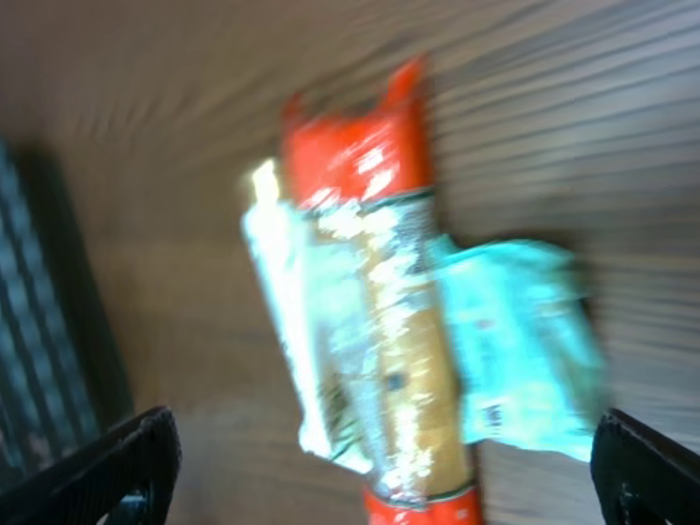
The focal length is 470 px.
Question: Compared with the point at (131, 124), is the point at (442, 61) closer to the camera? (Y/N)
Answer: Y

Question: Is it the case that the point at (174, 44) is closer to the camera than the point at (435, 51)? (Y/N)
Answer: N

Question: Say the depth of the point at (337, 368).
Answer: 0.298 meters

Question: Which is nearest the camera out of the point at (642, 384) and the point at (197, 385)?
Answer: the point at (642, 384)

Question: how far the point at (337, 368) from the point at (442, 61)
Answer: 0.188 meters

Question: For the log: distance between the point at (174, 44) and the point at (197, 385)?
Answer: 0.301 meters

